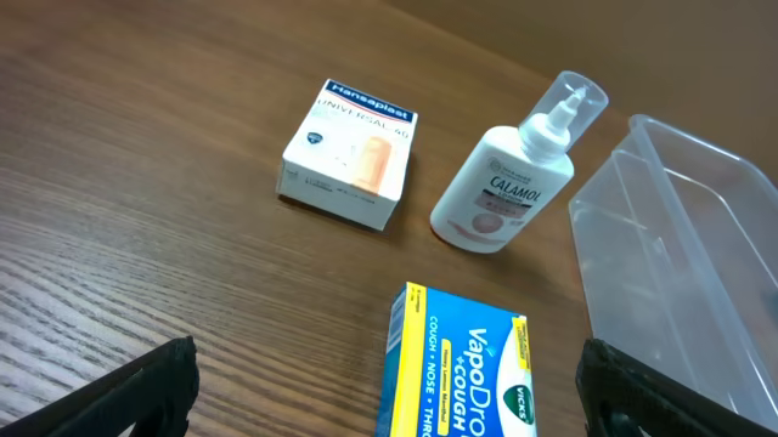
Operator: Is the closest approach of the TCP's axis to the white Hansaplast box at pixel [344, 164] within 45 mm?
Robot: Yep
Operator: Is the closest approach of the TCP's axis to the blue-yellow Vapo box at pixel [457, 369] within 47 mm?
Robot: Nope
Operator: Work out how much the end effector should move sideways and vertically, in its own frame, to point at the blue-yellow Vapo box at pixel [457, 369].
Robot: The gripper should go 36 mm right and 88 mm down.
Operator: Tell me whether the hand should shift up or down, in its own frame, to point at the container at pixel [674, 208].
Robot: In the gripper frame, the vertical direction toward the container at pixel [674, 208] is down.
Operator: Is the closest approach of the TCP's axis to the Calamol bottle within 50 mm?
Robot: Nope
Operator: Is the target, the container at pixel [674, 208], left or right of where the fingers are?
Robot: Should be right.
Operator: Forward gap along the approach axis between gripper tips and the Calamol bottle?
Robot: Roughly 156 mm.
